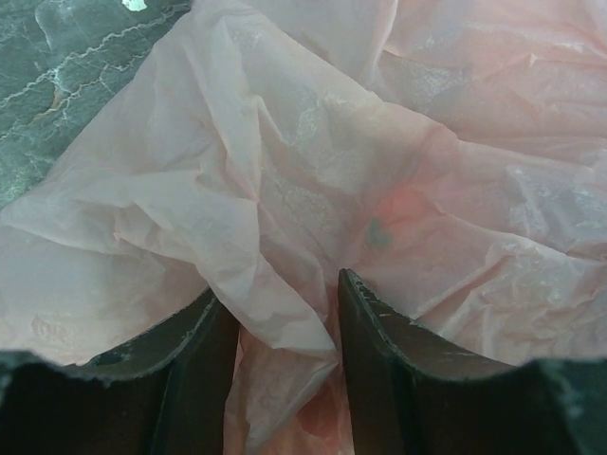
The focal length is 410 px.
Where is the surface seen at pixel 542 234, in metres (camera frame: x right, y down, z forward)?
(0.070, 0.002, 0.121)

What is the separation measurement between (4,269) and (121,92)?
6.9 centimetres

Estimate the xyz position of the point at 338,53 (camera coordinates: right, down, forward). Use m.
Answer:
(0.012, -0.059, 0.140)

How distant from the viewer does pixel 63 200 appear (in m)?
0.12

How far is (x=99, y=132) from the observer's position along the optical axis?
0.14m

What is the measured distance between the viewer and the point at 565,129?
0.14m

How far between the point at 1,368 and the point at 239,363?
9.9 centimetres

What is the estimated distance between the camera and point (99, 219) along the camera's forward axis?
12.0cm

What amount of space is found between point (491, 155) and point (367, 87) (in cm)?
4.6

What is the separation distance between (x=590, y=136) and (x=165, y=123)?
13.4 cm

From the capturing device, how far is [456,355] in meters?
0.07

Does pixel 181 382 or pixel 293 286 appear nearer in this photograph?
pixel 181 382

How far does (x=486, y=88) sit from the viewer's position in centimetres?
14.0

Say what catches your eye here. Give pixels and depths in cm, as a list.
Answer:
- plastic bag (266, 171): 12.8 cm

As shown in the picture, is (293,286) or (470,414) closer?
(470,414)

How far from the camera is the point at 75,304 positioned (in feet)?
0.41

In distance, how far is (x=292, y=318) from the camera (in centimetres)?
11.4
